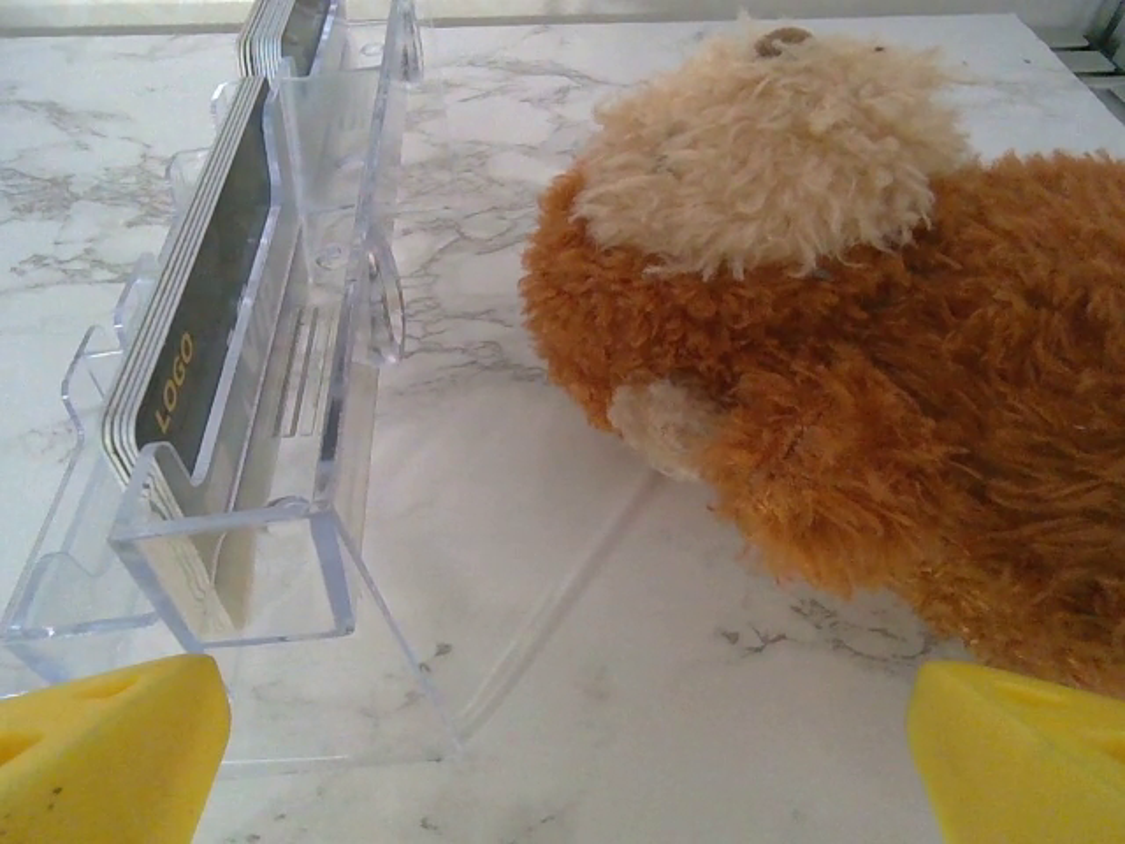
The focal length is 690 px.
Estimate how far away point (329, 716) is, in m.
0.151
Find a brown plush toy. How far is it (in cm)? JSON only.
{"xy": [837, 320], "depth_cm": 12.5}
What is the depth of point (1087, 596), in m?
0.106
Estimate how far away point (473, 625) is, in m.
0.163
